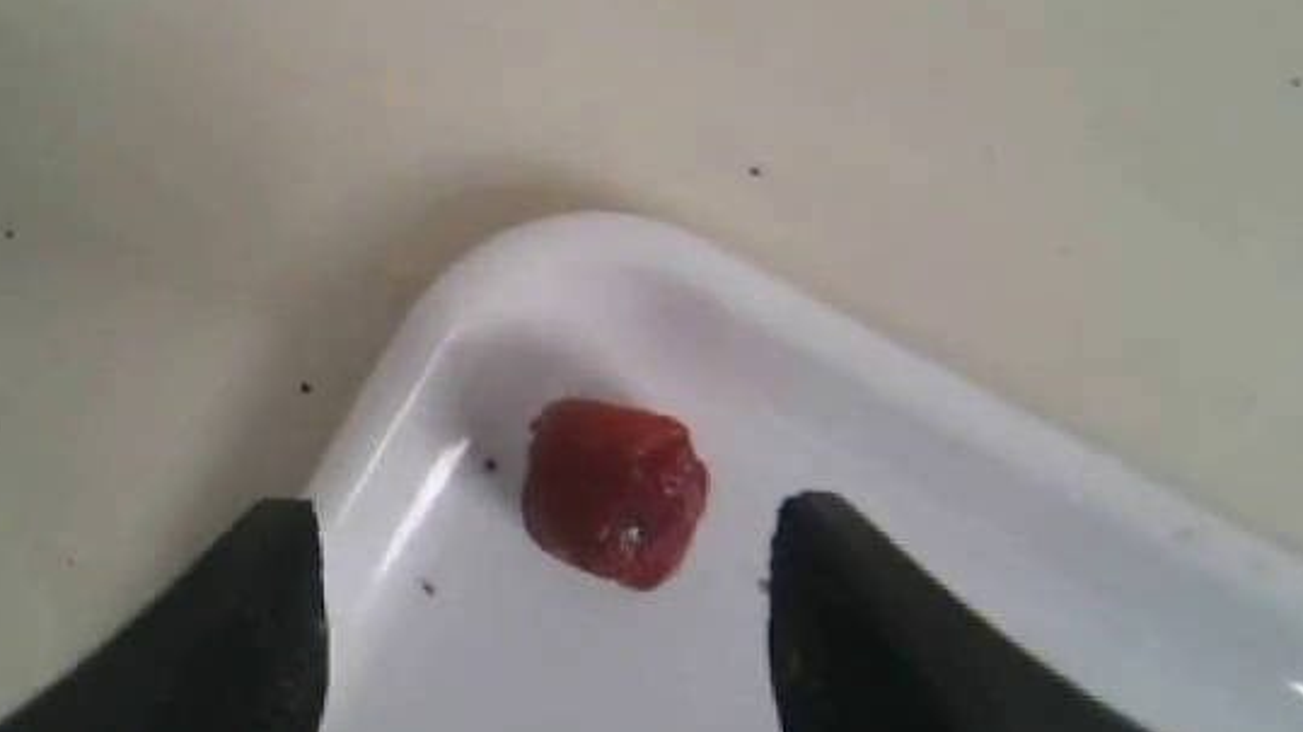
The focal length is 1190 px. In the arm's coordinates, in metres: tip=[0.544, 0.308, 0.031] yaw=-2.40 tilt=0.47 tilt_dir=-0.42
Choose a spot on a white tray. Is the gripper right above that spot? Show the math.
White tray: at (537, 721)
Where the gripper would land: (596, 535)
Error right in the image ≈ -0.010 m
Error up in the image ≈ -0.027 m
Image right, in the arm's axes = (cos(yaw), sin(yaw)) = (cos(-2.40), sin(-2.40)) = (-0.737, -0.675)
Image up, in the arm's axes = (-sin(yaw), cos(yaw)) = (0.675, -0.737)
Move = error right × image right + error up × image up = -0.010 × (-0.737, -0.675) + (-0.027) × (0.675, -0.737) = (-0.011, 0.027) m
New position = tip + move = (0.544, 0.308) + (-0.011, 0.027) = (0.533, 0.335) m
Length of the move = √((-0.011)² + 0.027²) = 0.029 m
Lined up (within 0.02 m)? 0.029 ≥ 0.02, so no
